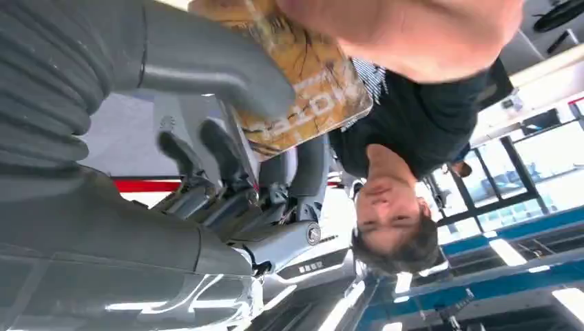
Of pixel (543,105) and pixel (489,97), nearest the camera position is pixel (489,97).
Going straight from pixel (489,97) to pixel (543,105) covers 192 cm.
